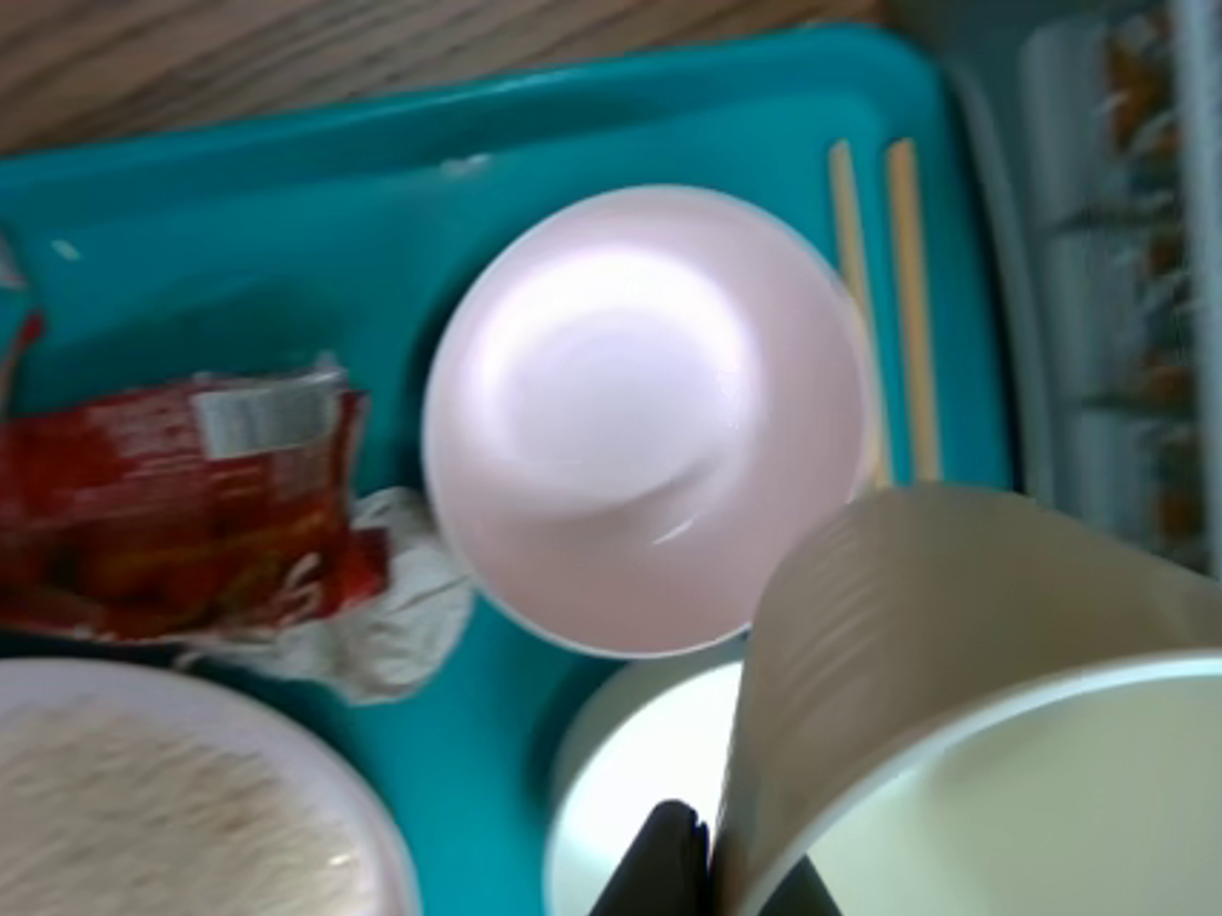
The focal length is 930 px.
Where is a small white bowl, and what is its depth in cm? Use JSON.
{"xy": [648, 410], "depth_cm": 27.9}
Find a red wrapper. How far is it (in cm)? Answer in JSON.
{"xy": [127, 516], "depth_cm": 22.4}
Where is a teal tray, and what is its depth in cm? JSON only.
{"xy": [253, 244], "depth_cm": 23.3}
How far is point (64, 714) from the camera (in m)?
0.239
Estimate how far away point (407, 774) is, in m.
0.284
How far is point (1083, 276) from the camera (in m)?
0.261
